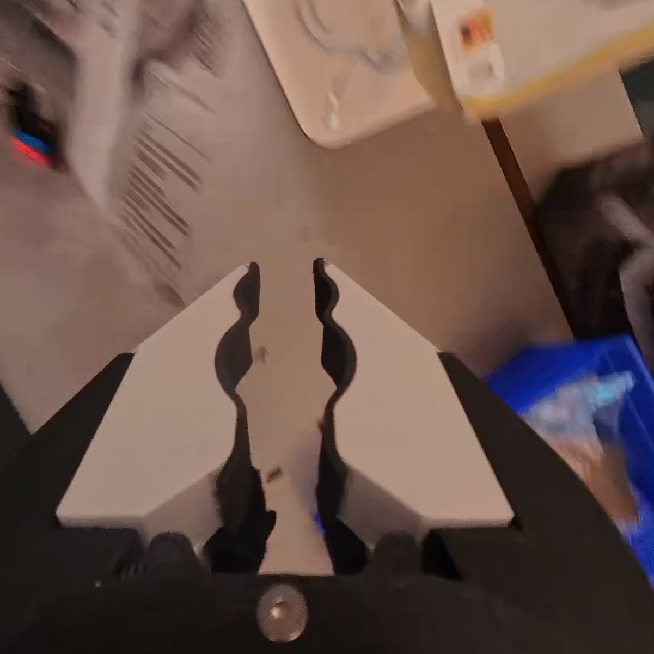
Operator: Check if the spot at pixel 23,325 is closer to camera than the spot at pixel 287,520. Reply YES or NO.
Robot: YES
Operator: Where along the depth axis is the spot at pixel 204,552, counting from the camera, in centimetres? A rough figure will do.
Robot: It's about 37 centimeters away.
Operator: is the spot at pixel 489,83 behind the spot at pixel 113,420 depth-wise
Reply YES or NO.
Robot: YES
